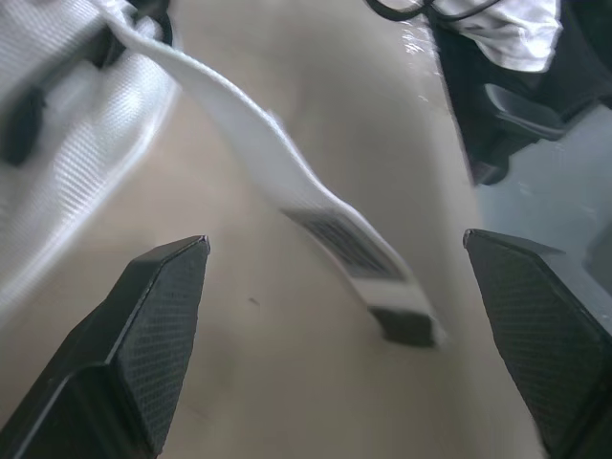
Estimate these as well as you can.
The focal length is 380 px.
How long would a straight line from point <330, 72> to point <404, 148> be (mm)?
73 millimetres

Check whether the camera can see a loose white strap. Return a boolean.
true

